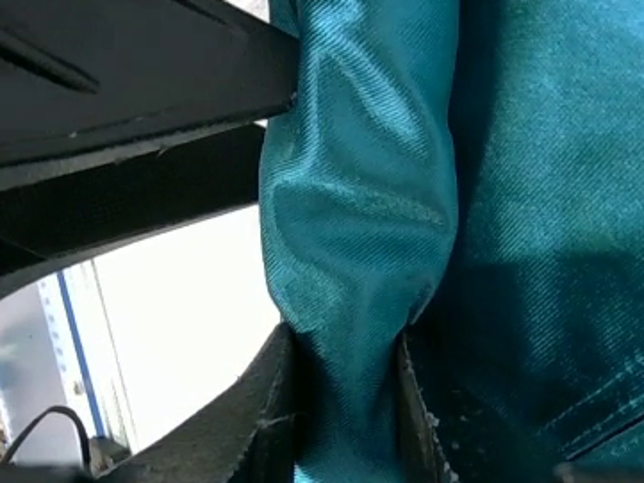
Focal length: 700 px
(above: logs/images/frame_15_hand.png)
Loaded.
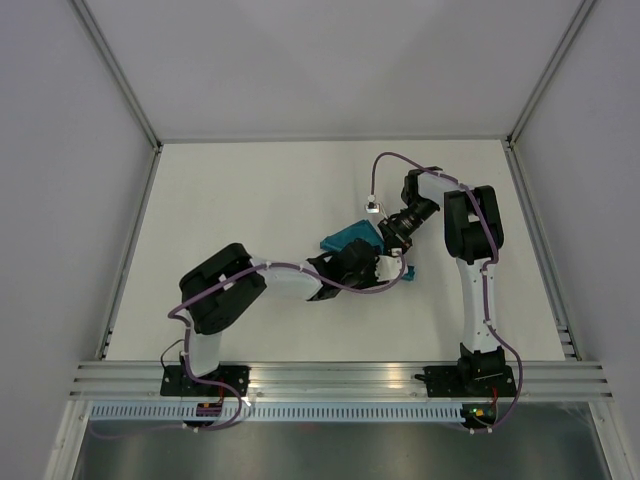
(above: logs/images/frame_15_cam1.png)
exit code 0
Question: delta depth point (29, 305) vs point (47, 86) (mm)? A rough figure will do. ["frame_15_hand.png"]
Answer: roughly 386 millimetres

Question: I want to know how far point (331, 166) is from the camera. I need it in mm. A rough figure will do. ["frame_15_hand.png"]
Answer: roughly 122 millimetres

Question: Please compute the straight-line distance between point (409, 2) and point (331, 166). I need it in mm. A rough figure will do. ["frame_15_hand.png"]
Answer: roughly 30 millimetres

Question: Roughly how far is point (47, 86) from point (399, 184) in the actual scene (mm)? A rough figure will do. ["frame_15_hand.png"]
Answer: roughly 60 millimetres

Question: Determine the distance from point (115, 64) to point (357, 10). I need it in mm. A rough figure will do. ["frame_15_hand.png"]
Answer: roughly 40 millimetres

